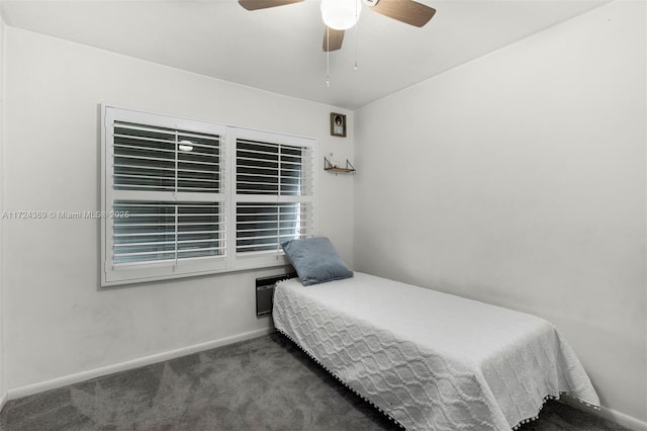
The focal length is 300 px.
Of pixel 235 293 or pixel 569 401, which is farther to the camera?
pixel 235 293

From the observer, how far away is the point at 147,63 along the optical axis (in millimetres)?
2451

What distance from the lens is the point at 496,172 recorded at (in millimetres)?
2299

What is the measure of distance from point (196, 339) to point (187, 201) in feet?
3.98

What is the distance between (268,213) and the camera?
3.07 m

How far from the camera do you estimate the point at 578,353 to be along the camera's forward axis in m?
1.92

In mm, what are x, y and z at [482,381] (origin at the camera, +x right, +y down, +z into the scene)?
(705, 736, 1345)

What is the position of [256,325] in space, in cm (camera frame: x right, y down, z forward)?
(-66, 108, 300)

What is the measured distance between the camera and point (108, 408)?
6.34 feet

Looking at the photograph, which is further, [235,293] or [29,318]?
[235,293]

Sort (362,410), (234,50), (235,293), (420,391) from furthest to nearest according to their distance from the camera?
(235,293) > (234,50) > (362,410) > (420,391)

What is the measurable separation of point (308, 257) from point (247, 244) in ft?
2.04

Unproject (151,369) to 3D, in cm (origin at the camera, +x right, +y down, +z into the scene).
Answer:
(-135, 121, 239)

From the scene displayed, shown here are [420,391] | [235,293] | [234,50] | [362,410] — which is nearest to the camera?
[420,391]

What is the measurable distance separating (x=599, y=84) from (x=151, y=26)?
2.82 m

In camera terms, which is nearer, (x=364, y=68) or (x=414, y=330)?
(x=414, y=330)

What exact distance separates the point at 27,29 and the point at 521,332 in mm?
3644

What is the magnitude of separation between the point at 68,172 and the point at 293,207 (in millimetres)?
1888

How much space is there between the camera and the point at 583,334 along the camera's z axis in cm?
189

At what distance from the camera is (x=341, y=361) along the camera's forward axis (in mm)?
2037

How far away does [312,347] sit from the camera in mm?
2322

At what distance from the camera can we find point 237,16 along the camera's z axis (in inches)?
74.5

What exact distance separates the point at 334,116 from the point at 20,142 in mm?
2667
